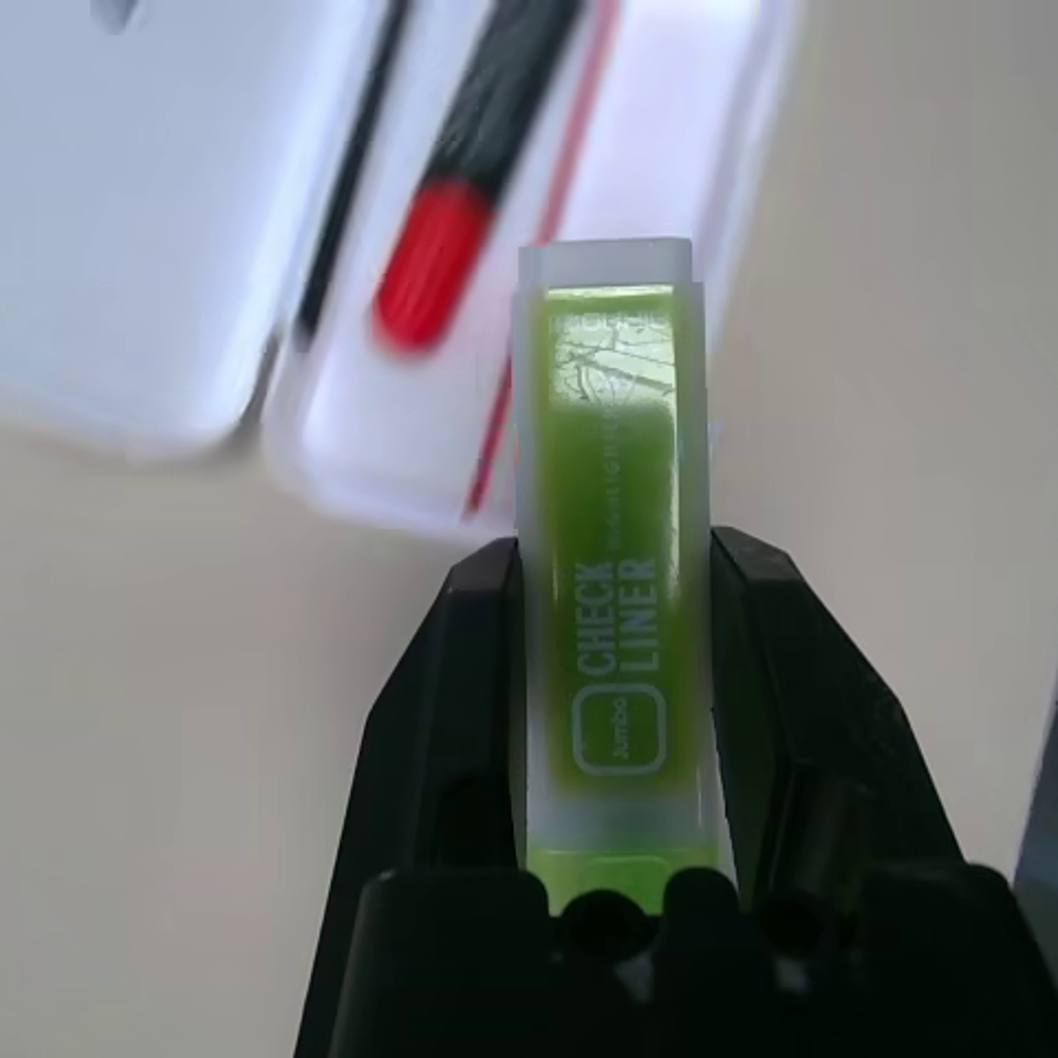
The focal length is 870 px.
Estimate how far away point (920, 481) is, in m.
0.178
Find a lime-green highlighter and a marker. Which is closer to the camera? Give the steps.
Lime-green highlighter: at (609, 347), depth ~ 11.2 cm
Marker: at (508, 78), depth ~ 18.7 cm
Depths: 11.2 < 18.7
Closer: lime-green highlighter
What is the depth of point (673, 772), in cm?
11.2
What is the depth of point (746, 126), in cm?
19.1
